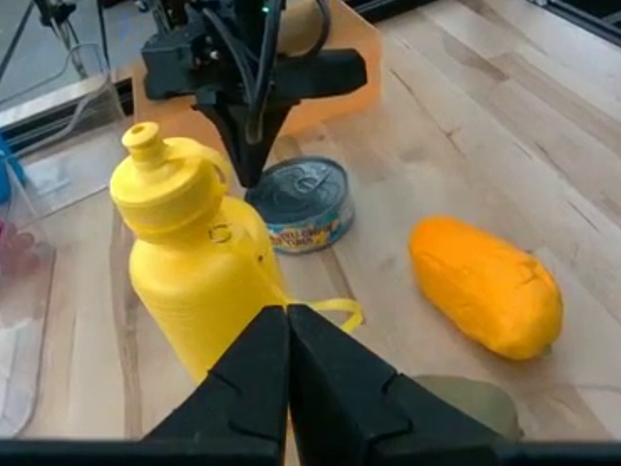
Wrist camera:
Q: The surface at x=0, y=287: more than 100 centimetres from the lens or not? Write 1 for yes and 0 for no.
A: 0
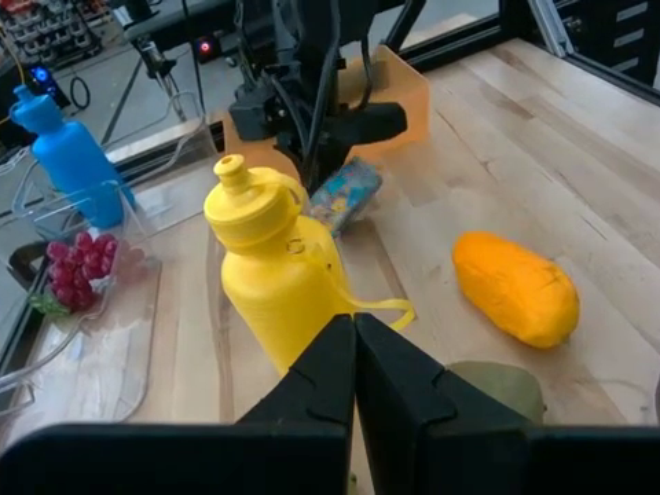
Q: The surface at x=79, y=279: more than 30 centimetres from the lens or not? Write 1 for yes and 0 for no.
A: 1
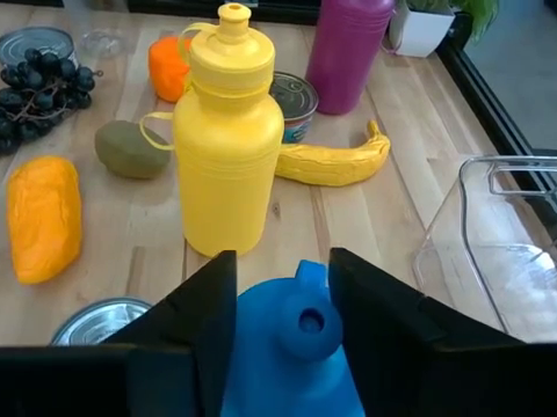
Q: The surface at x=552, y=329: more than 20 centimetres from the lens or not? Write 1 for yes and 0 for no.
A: 1
